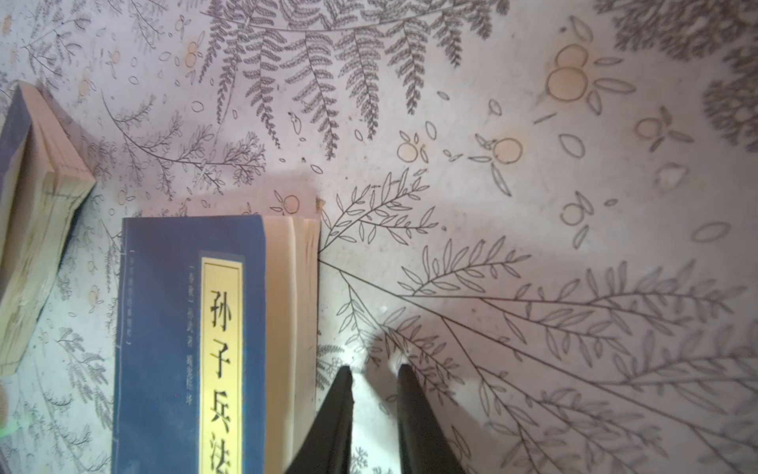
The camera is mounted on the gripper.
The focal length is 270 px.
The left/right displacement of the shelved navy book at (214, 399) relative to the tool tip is 0.056 m left.
